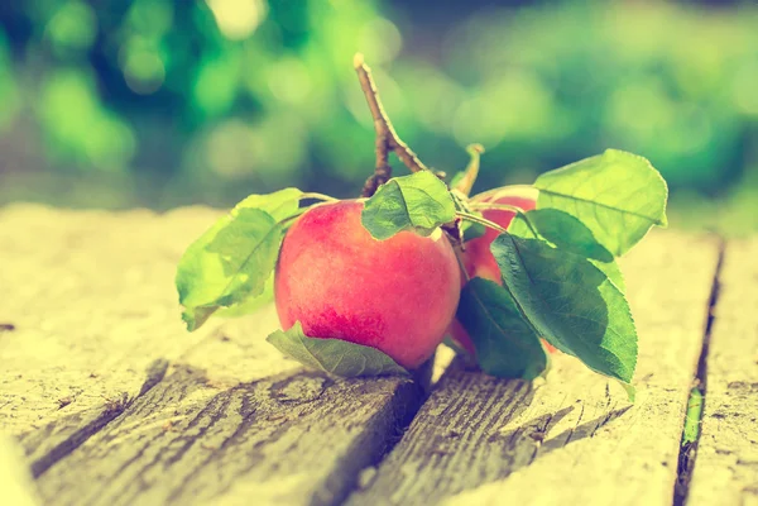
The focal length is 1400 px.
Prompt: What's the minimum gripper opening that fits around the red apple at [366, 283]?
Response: Probably around 7.0 cm.

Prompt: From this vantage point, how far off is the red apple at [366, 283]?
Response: About 52.5 cm.

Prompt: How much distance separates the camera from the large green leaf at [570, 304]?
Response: Estimated at 51.5 cm.

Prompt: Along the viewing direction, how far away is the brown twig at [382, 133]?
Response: 57.1 cm or so.

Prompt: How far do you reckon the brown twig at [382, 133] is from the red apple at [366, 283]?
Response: Straight line: 7.6 cm.

